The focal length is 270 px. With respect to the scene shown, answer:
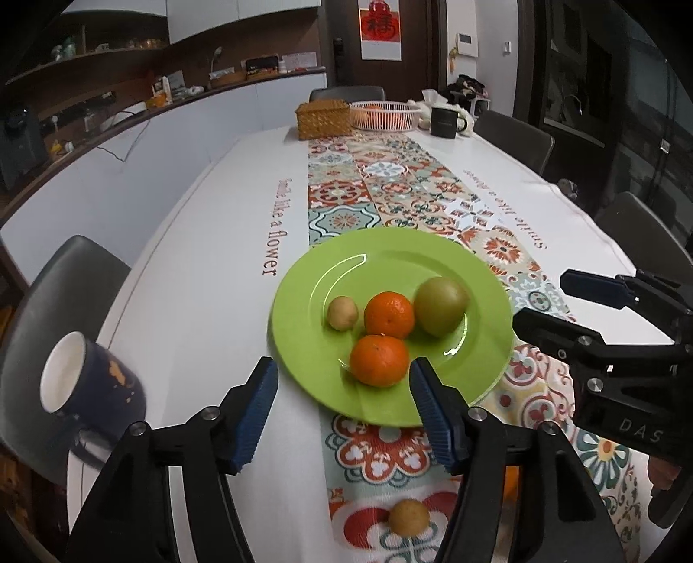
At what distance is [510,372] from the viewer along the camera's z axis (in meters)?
0.19

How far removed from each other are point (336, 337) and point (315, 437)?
0.09 meters

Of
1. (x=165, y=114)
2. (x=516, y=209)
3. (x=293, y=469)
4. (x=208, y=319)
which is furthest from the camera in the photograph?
(x=165, y=114)

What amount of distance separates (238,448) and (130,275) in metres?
0.40

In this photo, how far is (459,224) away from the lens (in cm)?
34.5

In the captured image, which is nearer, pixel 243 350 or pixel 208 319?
pixel 243 350

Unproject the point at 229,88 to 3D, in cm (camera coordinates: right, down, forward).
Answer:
(-75.1, -135.8, 125.0)

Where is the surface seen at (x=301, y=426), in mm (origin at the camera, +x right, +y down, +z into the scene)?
(-31, 98, 179)

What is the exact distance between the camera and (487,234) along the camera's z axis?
0.33 m

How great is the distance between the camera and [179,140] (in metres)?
1.11

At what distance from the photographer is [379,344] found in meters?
0.17

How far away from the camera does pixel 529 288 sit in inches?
10.08

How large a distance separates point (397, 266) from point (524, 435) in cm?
22.8

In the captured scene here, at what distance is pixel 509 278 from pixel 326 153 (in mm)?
500

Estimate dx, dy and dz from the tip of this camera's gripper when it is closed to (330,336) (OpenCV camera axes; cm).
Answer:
(-1.1, 0.1, 9.4)

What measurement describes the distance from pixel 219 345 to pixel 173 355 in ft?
0.18

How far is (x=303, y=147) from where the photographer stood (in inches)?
24.68

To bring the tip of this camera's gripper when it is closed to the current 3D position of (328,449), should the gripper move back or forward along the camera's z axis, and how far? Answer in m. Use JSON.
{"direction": "forward", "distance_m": 0.036}

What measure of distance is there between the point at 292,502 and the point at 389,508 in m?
0.07

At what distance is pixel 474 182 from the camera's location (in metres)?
0.45

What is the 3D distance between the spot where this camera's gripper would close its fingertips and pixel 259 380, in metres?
0.05

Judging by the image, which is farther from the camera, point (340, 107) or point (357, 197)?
point (340, 107)

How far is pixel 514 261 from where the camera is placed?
288 millimetres

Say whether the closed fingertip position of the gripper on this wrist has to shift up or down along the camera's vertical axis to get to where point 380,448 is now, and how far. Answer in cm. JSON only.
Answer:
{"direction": "down", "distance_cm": 7.4}

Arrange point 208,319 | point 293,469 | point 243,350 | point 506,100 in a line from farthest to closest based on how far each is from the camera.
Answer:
point 506,100 → point 208,319 → point 243,350 → point 293,469

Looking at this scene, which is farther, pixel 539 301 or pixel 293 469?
pixel 539 301

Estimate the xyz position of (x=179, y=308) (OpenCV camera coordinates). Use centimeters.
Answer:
(-19.1, 1.6, 26.8)
